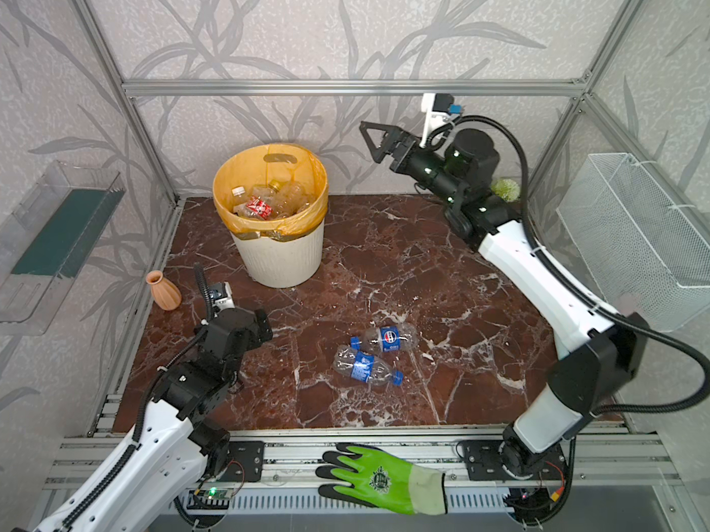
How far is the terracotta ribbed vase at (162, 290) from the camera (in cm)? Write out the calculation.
True size ≈ 11.4 cm
Opposite edges: (145, 274), (178, 307)
Size in pixels = √((178 − 145)² + (307 − 274)²) = 47 px
Focal length ≈ 370 px
Distance = focal length × true size / size in pixels = 370 × 11.4 / 47 = 89.7 cm
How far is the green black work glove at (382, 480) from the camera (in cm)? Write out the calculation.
True size ≈ 24.6 cm
Opposite edges: (319, 468), (446, 491)
Size in pixels = √((446 − 319)² + (491 − 468)²) = 129 px
Distance = focal length × true size / size in pixels = 370 × 24.6 / 129 = 70.6 cm
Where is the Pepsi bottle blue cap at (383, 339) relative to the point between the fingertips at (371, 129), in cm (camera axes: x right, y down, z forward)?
4.7, 43.5, 18.6
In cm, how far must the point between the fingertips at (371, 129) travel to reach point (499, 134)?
21.7
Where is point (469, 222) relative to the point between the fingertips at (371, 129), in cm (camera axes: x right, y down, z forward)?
13.4, 17.1, -12.1
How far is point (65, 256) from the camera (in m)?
0.623
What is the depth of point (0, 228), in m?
0.638
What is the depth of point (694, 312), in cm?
66.3
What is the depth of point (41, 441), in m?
0.724
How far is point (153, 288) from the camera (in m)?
0.898
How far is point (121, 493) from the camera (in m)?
0.447
